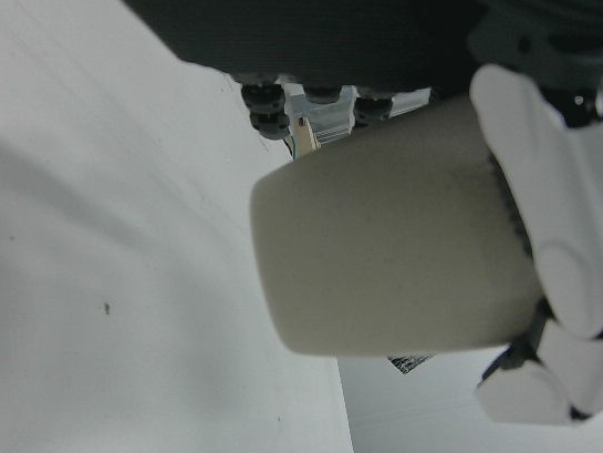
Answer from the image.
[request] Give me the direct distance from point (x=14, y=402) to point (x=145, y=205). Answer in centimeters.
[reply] The distance is about 19.4 centimeters.
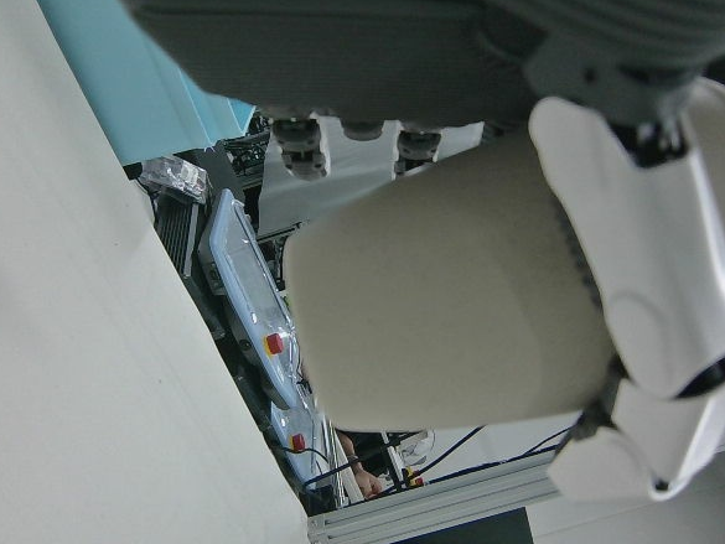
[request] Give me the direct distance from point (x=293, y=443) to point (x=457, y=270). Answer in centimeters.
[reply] The distance is about 97.4 centimeters.
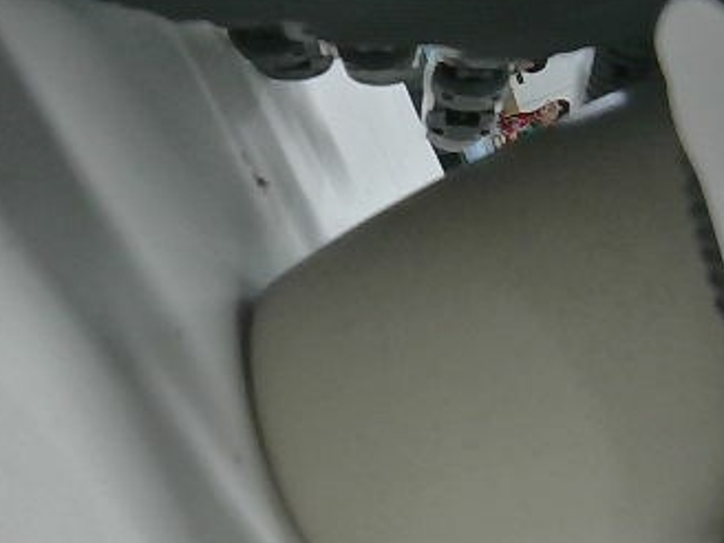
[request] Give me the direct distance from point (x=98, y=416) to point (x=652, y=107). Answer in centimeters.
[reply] The distance is about 7.1 centimeters.
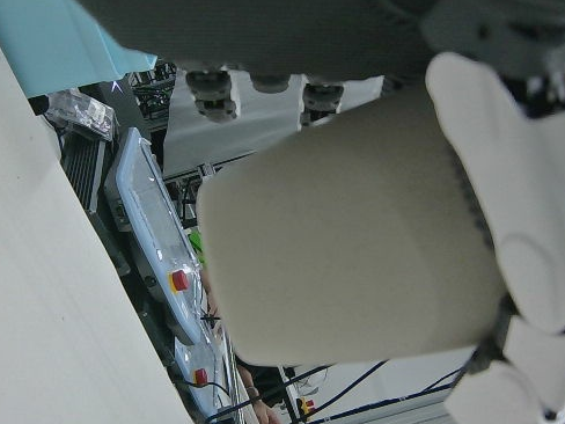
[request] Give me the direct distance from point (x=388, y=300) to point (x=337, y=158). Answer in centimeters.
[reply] The distance is about 3.1 centimeters.
